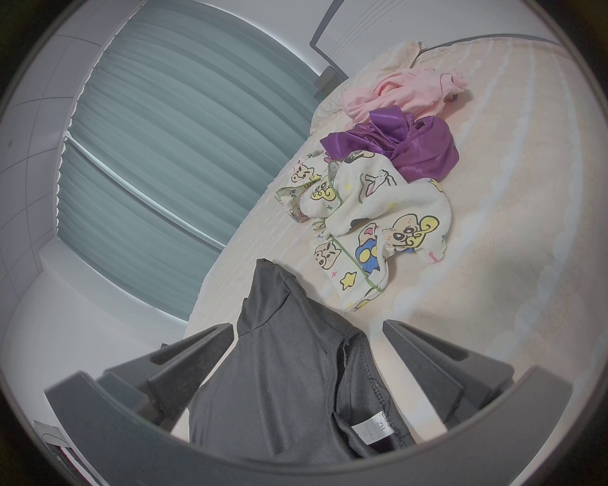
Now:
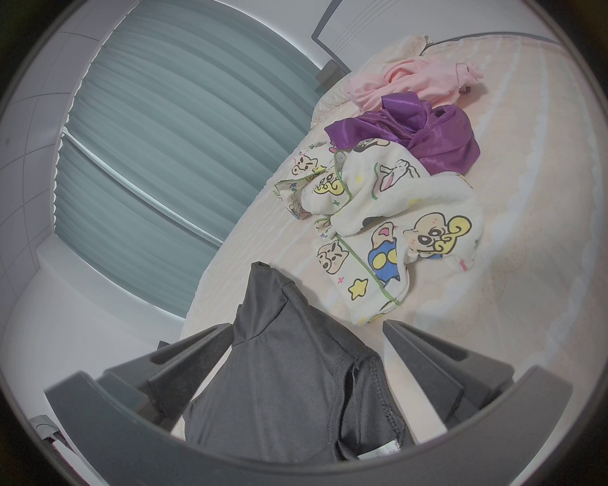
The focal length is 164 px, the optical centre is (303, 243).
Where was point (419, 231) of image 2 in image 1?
[396, 229]
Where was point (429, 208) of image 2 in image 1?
[405, 211]
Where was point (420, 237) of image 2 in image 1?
[395, 234]
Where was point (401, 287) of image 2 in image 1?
[381, 276]
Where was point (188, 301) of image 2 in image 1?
[190, 304]
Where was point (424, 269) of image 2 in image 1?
[402, 261]
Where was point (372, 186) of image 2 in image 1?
[358, 193]
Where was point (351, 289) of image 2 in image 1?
[342, 281]
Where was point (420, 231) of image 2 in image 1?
[396, 229]
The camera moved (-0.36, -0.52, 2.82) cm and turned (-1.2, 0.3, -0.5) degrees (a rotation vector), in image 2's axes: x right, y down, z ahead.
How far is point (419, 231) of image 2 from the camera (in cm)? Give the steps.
Same point in image 1: (396, 229)
Lens distortion: too large to triangulate
Depth ≈ 10.4 cm
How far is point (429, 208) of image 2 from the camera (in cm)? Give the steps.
Same point in image 1: (405, 211)
Lens distortion: too large to triangulate
Depth ≈ 10.3 cm
